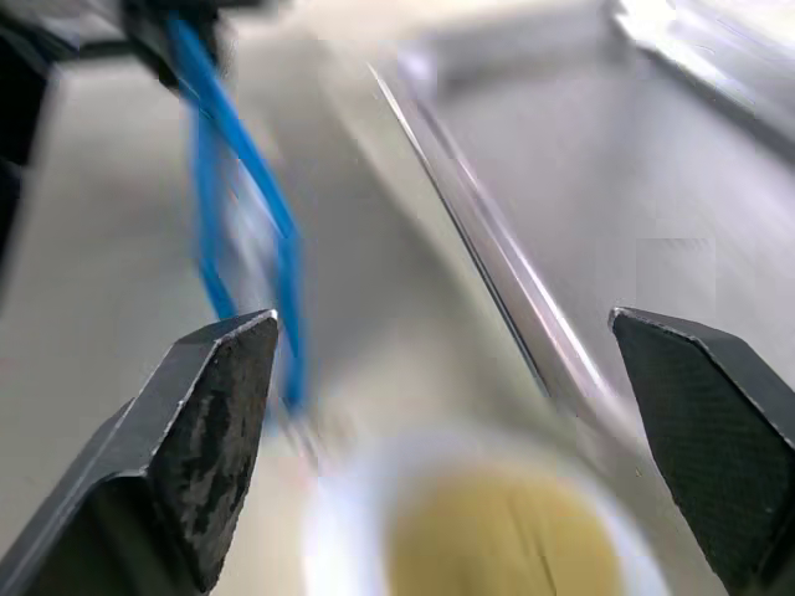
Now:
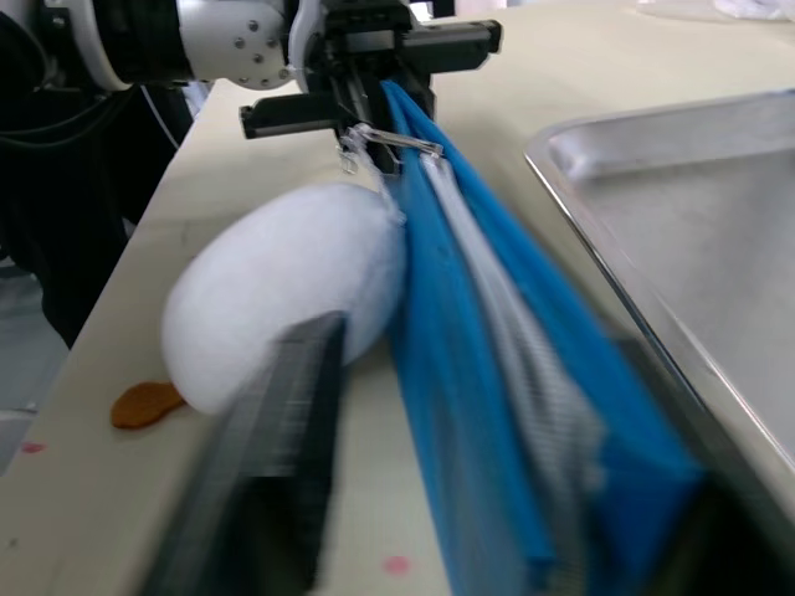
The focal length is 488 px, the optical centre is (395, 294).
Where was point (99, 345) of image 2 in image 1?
[51, 293]
